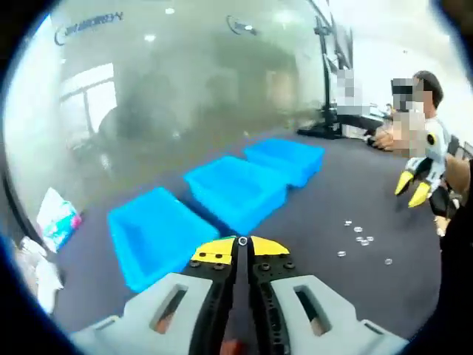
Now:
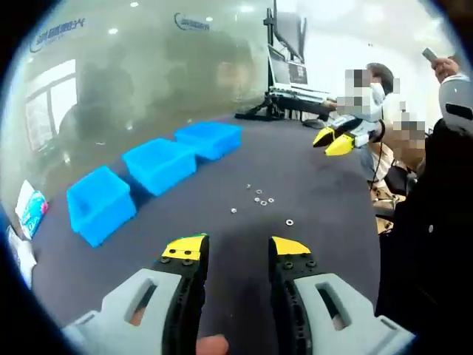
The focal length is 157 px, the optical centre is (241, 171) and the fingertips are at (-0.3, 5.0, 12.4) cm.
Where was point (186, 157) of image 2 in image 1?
[280, 190]
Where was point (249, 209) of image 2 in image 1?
[353, 250]
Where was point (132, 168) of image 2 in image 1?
[200, 194]
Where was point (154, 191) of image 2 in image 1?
[238, 229]
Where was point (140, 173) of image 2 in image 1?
[213, 202]
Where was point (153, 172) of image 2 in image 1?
[242, 208]
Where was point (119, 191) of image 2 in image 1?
[190, 225]
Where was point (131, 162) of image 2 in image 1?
[197, 185]
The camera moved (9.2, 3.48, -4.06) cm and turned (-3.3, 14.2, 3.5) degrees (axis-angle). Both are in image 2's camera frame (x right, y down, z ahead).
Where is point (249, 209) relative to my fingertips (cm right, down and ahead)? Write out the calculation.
Same point in image 1: (353, 250)
Lens distortion: too large to triangulate
Depth by eye ≈ 22.7 cm
Right of the camera = (x − centre x) × depth ÷ focal length = (249 − 241) × 22.7 ÷ 157 = 1.2 cm
Down from the camera = (y − centre y) × depth ÷ focal length = (209 − 171) × 22.7 ÷ 157 = 5.5 cm
From the fingertips = (right, down, depth) − fingertips = (1.2, 5.5, 22.7) − (-0.3, 5.0, 12.4) = (1.5, 0.5, 10.3) cm
Between the fingers? no
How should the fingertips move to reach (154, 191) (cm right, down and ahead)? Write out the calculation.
Same point in image 1: (238, 229)
Lens distortion: too large to triangulate
Depth by eye ≈ 24.2 cm
Right of the camera ≈ -15.2 cm
Down from the camera ≈ 3.5 cm
From the fingertips = (right, down, depth) − fingertips = (-15.2, 3.5, 24.2) − (-0.3, 5.0, 12.4) = (-14.9, -1.5, 11.8) cm
Between the fingers? no
